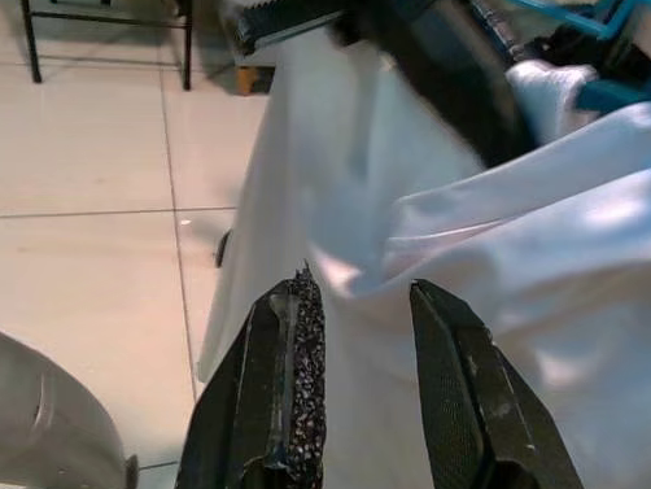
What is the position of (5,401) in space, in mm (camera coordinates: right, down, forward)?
(-216, 106, 346)

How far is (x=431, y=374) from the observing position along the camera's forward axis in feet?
0.295

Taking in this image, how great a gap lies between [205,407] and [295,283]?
34 mm

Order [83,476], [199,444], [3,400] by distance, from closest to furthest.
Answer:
1. [199,444]
2. [3,400]
3. [83,476]

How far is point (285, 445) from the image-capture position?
71 mm

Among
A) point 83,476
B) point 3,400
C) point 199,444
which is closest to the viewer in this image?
point 199,444

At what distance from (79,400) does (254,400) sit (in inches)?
15.96

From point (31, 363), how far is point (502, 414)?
1.270 ft

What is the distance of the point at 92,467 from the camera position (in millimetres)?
449

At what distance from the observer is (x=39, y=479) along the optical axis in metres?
0.416

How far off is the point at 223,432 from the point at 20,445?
38.0 centimetres

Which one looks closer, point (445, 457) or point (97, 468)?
point (445, 457)

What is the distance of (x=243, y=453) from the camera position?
6.8cm

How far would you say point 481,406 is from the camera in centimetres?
7.5

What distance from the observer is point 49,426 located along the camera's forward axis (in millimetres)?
384

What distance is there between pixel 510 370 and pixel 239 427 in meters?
0.044

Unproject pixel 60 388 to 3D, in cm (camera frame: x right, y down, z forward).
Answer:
(-20.4, 11.1, 39.6)

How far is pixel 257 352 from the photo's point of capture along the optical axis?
8.3 centimetres

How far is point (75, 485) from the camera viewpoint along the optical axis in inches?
17.87

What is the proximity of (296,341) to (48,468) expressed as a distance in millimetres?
419

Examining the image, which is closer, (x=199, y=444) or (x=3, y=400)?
(x=199, y=444)

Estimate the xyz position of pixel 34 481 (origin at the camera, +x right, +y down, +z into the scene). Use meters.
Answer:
(-0.235, 0.192, 0.417)

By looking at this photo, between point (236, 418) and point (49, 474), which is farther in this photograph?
point (49, 474)
